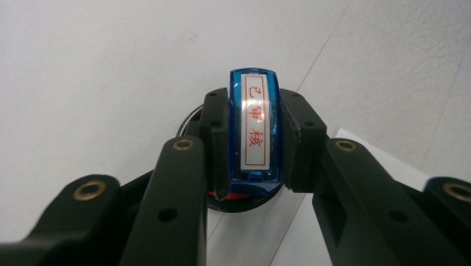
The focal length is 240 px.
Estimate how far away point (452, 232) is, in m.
0.056
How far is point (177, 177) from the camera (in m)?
0.065
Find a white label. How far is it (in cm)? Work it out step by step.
Location: (256, 101)
Edges: (255, 74), (255, 169)
Apparent span = 169 - 74 = 95 px
Actual span ≈ 4.3 cm
Distance = focal length * actual span / apparent span = 240 * 4.3 / 95 = 10.9 cm
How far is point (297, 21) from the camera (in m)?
0.185
